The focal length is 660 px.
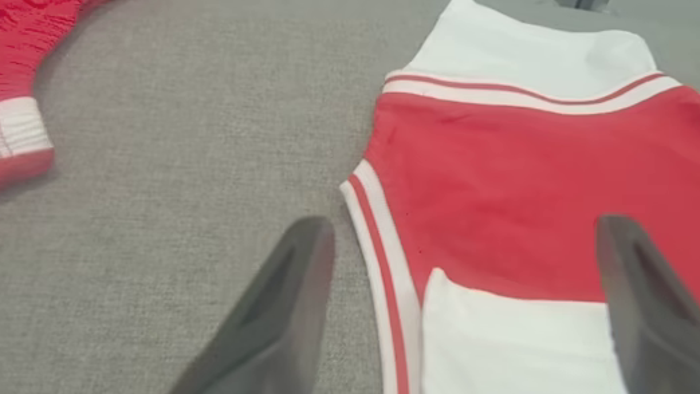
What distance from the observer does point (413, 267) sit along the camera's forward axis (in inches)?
8.97

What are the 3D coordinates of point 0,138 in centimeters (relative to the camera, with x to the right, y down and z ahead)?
(-11.1, -1.9, 23.3)

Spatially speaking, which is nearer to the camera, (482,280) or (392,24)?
(482,280)

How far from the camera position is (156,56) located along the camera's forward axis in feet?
1.02

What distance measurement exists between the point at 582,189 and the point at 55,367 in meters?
0.20

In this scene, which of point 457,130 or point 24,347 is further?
point 457,130

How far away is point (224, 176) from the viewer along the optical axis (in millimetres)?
256

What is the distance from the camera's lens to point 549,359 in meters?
0.20

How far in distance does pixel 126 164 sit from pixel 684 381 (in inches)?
8.80

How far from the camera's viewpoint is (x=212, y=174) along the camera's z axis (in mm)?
257

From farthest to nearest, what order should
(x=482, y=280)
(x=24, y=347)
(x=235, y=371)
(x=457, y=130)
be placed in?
1. (x=457, y=130)
2. (x=482, y=280)
3. (x=24, y=347)
4. (x=235, y=371)

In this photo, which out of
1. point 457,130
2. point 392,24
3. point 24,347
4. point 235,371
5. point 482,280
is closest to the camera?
point 235,371

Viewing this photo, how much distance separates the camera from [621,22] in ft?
1.39

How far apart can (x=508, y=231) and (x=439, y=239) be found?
0.03 m

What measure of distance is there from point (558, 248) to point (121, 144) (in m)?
0.17

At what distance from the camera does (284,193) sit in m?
0.25

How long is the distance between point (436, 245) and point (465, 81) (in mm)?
99

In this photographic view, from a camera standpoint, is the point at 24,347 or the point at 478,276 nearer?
the point at 24,347

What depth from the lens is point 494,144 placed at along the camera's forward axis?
28.0 centimetres

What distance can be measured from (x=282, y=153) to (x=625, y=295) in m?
0.20

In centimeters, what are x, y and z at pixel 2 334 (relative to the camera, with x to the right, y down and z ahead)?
(-9.7, 3.9, 20.5)

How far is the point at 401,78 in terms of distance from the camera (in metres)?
0.30

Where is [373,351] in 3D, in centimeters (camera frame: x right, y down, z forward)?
(0.8, 4.9, 20.8)
